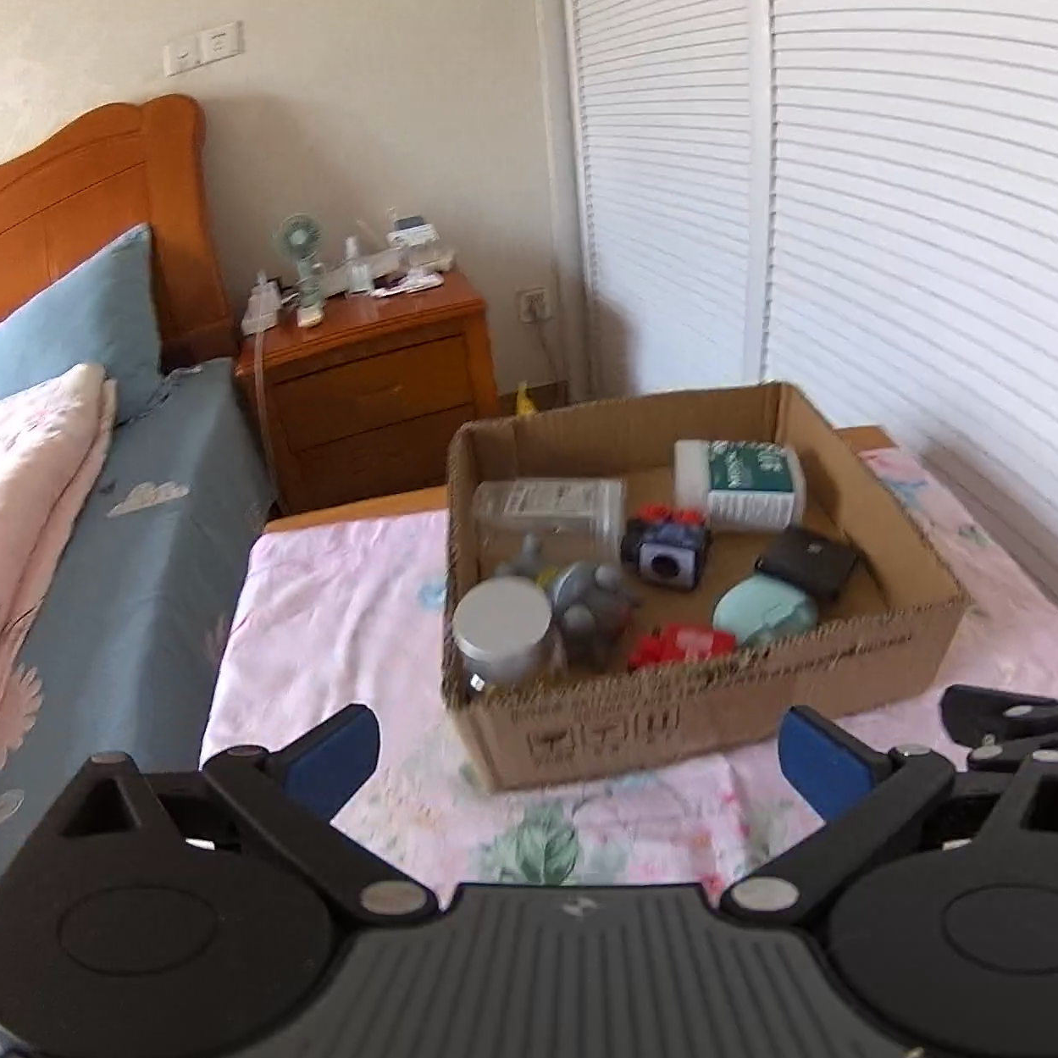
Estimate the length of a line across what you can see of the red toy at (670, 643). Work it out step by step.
Actual size ≈ 5.0 cm
Endpoints: (634, 649), (732, 635)
Apparent size = √((732 − 634)² + (649 − 635)²) = 99 px
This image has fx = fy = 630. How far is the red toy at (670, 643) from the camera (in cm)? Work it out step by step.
Depth = focal length × actual size / apparent size = 630 × 5.0 / 99 = 31.8 cm
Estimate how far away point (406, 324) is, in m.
1.047
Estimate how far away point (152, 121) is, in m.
0.815
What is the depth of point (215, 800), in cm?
7.8
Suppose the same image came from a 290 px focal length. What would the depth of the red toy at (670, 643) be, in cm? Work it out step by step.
Depth = focal length × actual size / apparent size = 290 × 5.0 / 99 = 14.6 cm
